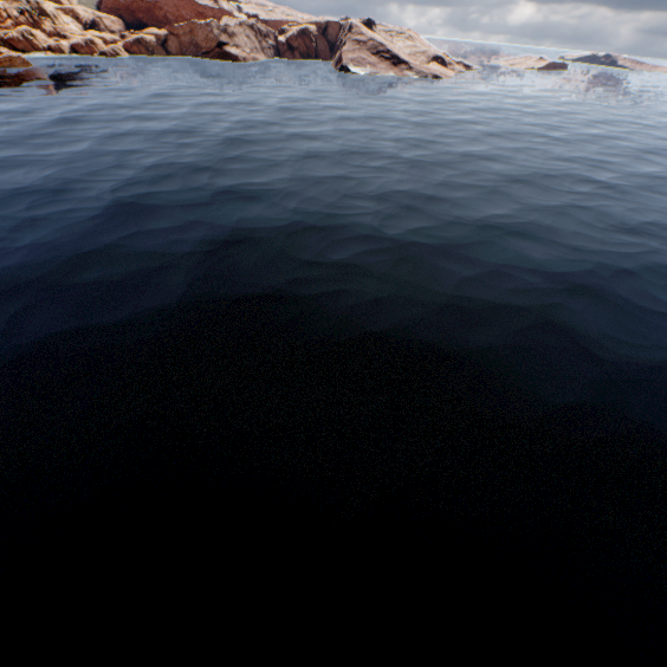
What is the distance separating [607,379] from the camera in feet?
52.5

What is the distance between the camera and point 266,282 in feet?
67.3

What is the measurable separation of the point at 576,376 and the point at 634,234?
64.9 ft

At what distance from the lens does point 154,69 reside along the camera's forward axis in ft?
269

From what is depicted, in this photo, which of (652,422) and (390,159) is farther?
(390,159)

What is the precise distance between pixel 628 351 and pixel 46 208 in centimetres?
3535

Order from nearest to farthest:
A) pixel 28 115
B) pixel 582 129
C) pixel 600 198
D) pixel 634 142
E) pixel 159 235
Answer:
pixel 159 235 < pixel 600 198 < pixel 28 115 < pixel 634 142 < pixel 582 129

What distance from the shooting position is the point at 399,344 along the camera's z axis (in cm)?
1698

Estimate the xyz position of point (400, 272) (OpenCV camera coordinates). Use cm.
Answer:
(388, -351, 2209)

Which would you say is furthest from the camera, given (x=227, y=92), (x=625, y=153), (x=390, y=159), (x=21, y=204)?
(x=227, y=92)

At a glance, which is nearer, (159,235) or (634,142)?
(159,235)

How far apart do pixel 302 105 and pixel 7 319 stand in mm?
56605

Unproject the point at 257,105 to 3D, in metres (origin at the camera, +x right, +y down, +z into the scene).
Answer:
(-11.36, -33.89, 58.38)

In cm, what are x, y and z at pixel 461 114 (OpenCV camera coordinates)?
(2121, -3611, 6394)

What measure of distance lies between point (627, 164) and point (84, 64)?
324 ft

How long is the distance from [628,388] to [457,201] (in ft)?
68.9

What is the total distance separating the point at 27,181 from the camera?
29545 mm

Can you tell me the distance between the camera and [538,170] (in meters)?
40.3

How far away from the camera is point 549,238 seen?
27.1m

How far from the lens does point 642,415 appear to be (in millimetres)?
14454

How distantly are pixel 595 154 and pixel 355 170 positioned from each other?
109 ft

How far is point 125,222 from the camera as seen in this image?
25118mm

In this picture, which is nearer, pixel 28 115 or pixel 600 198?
pixel 600 198
